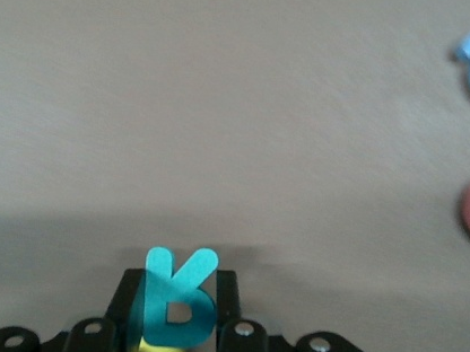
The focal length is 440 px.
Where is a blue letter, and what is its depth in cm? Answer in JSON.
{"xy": [166, 288], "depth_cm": 15.2}
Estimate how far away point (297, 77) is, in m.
0.186
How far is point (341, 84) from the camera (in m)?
0.184
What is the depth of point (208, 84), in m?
0.189
